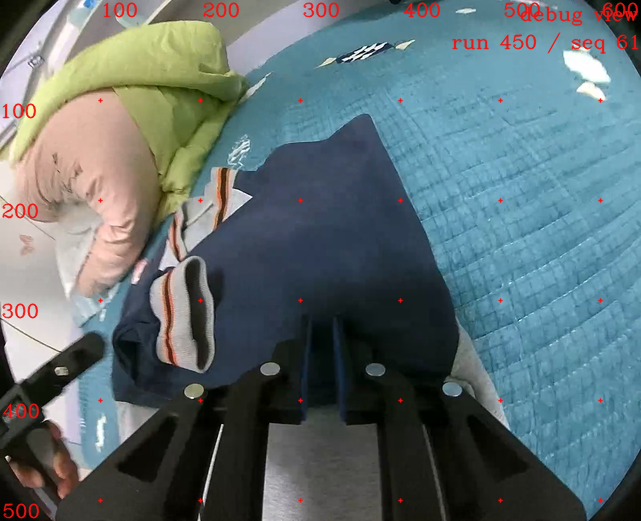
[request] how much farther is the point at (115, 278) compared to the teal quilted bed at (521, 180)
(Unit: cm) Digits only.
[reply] 32.4
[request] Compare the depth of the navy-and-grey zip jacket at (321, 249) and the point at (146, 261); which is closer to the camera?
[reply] navy-and-grey zip jacket at (321, 249)
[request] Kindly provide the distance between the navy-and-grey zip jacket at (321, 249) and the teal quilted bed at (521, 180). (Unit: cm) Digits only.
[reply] 13.5
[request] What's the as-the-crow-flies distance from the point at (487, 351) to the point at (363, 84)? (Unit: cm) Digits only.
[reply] 30.0
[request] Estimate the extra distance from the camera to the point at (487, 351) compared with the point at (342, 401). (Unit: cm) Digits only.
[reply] 2.0
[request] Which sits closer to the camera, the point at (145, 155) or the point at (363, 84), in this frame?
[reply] point at (363, 84)
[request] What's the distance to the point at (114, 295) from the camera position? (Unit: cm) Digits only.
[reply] 46.0
